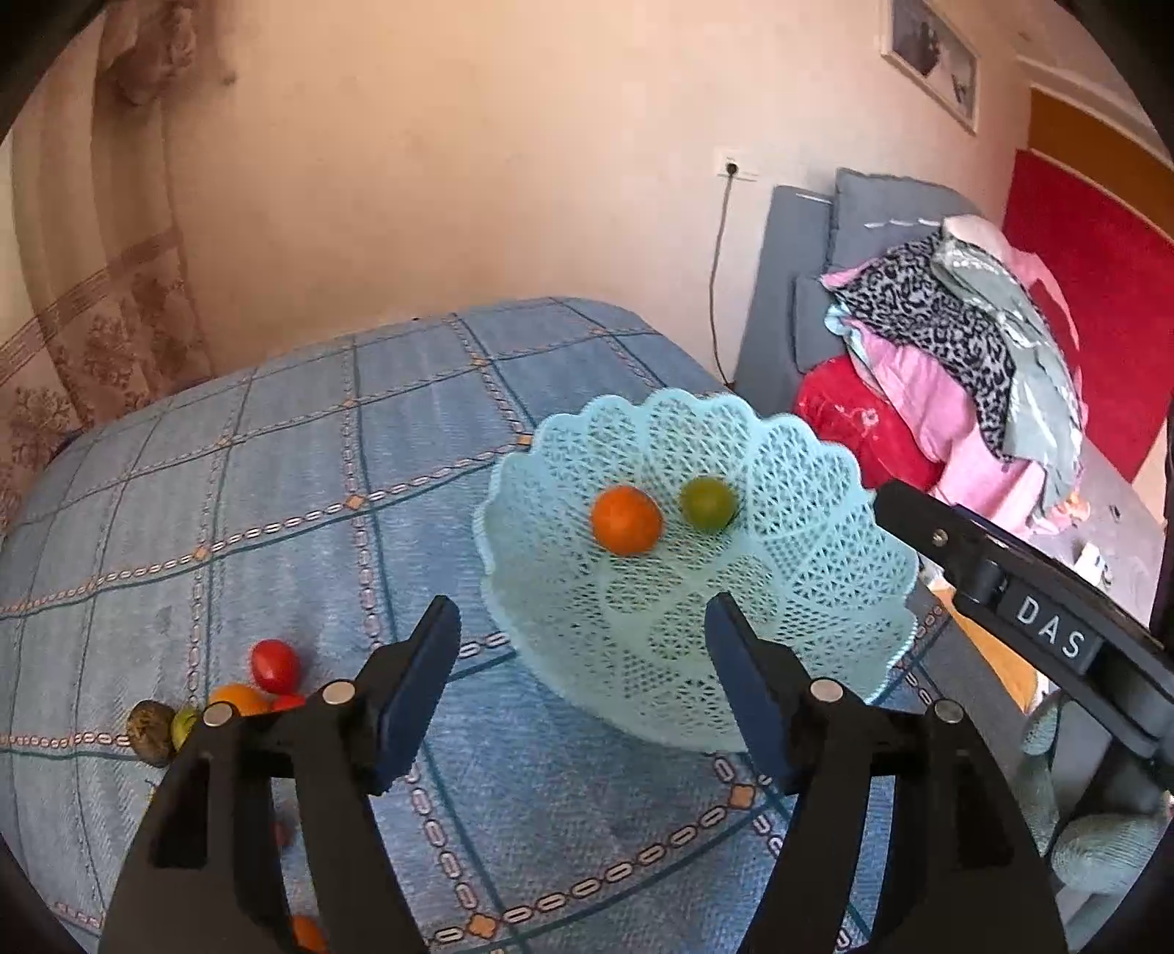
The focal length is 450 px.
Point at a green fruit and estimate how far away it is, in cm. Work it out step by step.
Position in the image: (709, 503)
Endpoints: (690, 525), (726, 482)
Span in pixels = sqrt((726 - 690)^2 + (525 - 482)^2) = 56 px
Physical span ≈ 3.3 cm
Depth = focal length * physical span / span in pixels = 450 * 3.3 / 56 = 26.5 cm
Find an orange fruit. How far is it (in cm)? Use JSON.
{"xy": [626, 519], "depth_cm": 22.9}
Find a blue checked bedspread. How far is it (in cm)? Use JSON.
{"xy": [294, 456], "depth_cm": 30.0}
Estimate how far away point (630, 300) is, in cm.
126.9
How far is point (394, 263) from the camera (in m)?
0.929
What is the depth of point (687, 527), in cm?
26.2
